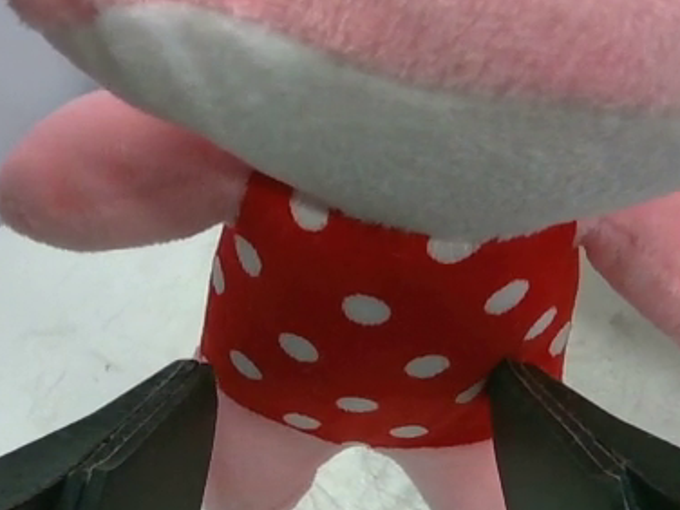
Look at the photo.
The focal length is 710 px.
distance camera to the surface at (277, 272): 11.7 centimeters.
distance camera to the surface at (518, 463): 12.8 centimeters.
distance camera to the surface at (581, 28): 6.5 centimeters.
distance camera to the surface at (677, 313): 11.6 centimeters.
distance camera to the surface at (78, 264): 57.6 centimeters.
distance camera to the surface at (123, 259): 57.0 centimeters.
